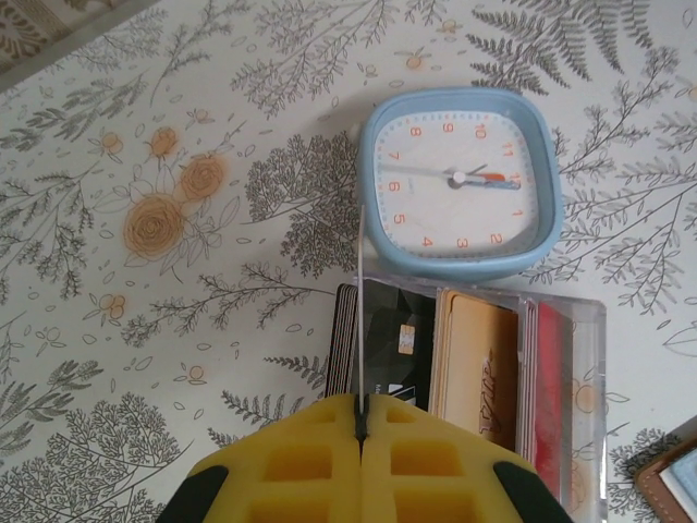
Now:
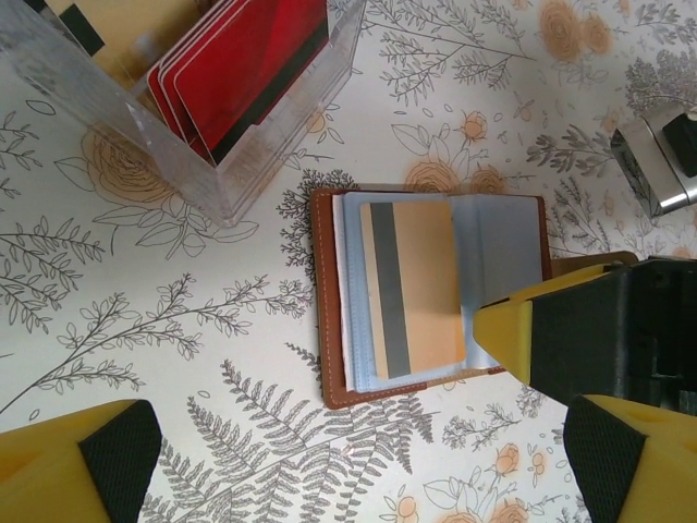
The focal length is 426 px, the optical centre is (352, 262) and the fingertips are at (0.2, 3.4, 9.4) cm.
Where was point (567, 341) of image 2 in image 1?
out of view
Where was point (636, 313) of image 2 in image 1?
out of view
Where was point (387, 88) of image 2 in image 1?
[633, 310]
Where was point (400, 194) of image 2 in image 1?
out of view
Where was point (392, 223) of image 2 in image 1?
out of view
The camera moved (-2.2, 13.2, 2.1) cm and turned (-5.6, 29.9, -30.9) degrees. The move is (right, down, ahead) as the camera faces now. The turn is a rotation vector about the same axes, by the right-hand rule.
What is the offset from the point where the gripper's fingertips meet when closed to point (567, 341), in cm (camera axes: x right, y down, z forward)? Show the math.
Same point in image 1: out of view, so can't triangulate
Depth ≈ 16.4 cm
Right of the camera = (x - centre x) × depth / focal length = (567 - 352) × 16.4 / 426 = 8.3 cm
Down from the camera = (y - centre y) × depth / focal length = (341 - 262) × 16.4 / 426 = 3.0 cm
From the fingertips = (right, down, depth) - fingertips = (8.3, 3.0, 16.4) - (0.2, 3.4, 9.4) = (8.1, -0.4, 7.0) cm
Would closing now pinch that exact spot? no
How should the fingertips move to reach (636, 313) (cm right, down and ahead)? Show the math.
Same point in image 1: out of view, so can't triangulate
Depth ≈ 15.5 cm
Right of the camera ≈ 10.5 cm
Down from the camera ≈ 1.9 cm
From the fingertips = (right, down, depth) - fingertips = (10.5, 1.9, 15.5) - (0.2, 3.4, 9.4) = (10.3, -1.5, 6.1) cm
Would closing now pinch that exact spot? no
